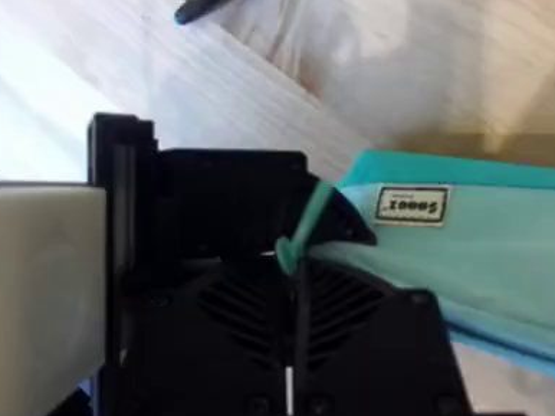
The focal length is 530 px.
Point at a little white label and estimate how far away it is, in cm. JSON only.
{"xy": [410, 205], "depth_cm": 24.5}
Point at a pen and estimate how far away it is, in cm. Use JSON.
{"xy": [196, 3], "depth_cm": 30.2}
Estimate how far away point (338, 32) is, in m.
0.280
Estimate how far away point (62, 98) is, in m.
0.393
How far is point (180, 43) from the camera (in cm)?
32.9
